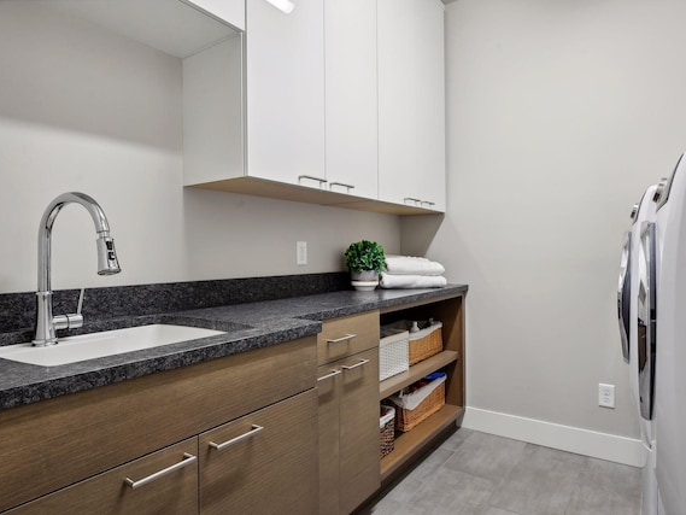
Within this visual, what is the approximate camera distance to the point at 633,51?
2179 millimetres

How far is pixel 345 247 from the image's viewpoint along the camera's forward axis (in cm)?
248

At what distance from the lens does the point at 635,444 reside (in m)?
2.16

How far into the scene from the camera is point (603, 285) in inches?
89.1

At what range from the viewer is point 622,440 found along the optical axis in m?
2.20

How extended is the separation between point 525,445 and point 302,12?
241 centimetres

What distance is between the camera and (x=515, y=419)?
2510 millimetres

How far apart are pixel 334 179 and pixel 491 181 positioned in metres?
1.18

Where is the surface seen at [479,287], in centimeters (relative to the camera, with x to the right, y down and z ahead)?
(83, 18, 265)

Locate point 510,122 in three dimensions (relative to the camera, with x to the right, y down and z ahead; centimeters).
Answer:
(98, -79, 253)

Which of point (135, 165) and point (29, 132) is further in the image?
point (135, 165)

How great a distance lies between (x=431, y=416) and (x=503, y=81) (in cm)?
197

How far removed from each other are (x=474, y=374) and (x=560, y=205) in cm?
111

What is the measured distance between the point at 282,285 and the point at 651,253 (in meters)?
1.45

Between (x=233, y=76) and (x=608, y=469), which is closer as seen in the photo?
(x=233, y=76)

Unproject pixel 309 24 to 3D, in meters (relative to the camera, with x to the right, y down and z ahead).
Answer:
(-0.13, -0.91, 1.73)

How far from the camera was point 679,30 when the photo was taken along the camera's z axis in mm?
2064

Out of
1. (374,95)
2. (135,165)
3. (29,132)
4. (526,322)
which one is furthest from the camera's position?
(526,322)

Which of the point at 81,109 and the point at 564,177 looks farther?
the point at 564,177

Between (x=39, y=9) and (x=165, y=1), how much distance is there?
14.3 inches

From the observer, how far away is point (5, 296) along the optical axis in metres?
1.22

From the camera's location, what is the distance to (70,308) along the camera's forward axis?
1340 mm

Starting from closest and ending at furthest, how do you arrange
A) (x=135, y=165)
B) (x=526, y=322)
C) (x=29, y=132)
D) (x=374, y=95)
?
(x=29, y=132)
(x=135, y=165)
(x=374, y=95)
(x=526, y=322)
